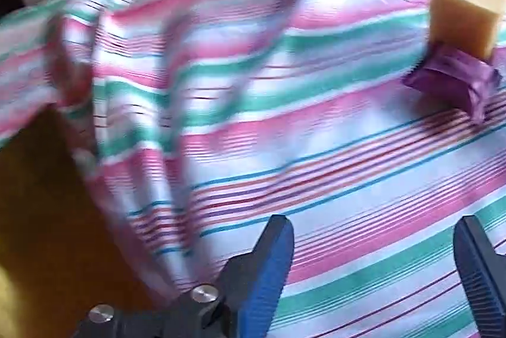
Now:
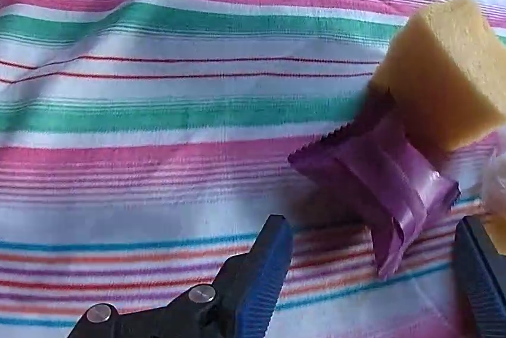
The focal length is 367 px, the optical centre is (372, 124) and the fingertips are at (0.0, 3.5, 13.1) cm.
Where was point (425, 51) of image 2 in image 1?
[445, 4]
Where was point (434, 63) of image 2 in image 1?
[451, 7]
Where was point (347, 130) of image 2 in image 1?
[424, 61]
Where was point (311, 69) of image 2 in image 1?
[391, 45]
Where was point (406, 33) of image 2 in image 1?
[432, 1]
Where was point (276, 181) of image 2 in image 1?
[398, 99]
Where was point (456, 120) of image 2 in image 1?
[477, 31]
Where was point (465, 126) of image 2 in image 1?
[483, 32]
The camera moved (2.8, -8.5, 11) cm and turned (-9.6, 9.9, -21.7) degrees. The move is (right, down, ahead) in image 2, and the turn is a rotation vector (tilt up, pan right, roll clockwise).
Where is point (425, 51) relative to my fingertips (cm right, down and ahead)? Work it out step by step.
Match in image 1: (445, 4)
Lens distortion: too large to triangulate
Depth by eye ≈ 13.7 cm
Right of the camera = (x − centre x) × depth ÷ focal length = (425 − 372) × 13.7 ÷ 367 = 2.0 cm
Down from the camera = (y − centre y) × depth ÷ focal length = (51 − 124) × 13.7 ÷ 367 = -2.7 cm
Offset = (right, down, depth) − fingertips = (2.0, -2.7, 13.7) − (0.0, 3.5, 13.1) = (2.0, -6.2, 0.6) cm
Between the fingers? no
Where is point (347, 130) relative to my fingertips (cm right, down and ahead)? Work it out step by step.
Match in image 1: (424, 61)
Lens distortion: small
With the camera's turn undone = (424, 61) rotated by (9.6, -9.9, 21.7) degrees = (394, 11)
Shift in y = 11 − 130 = -119 px
Pixels from centre = 11 − 124 = -113 px
Depth = (focal length × move down − pixels from centre × move ahead) ÷ shift = (367 × (-8.5) − (-113) × 11) ÷ (-119) = (-3119.5 − (-1243)) ÷ (-119) = -1876.5 ÷ (-119) = 15.8 cm
Right of the camera = (x − centre x) × depth ÷ focal length = (347 − 372) × 15.8 ÷ 367 = -1.1 cm
Down from the camera = (y − centre y) × depth ÷ focal length = (130 − 124) × 15.8 ÷ 367 = 0.3 cm
Offset = (right, down, depth) − fingertips = (-1.1, 0.3, 15.8) − (0.0, 3.5, 13.1) = (-1.1, -3.2, 2.7) cm
Between the fingers? no
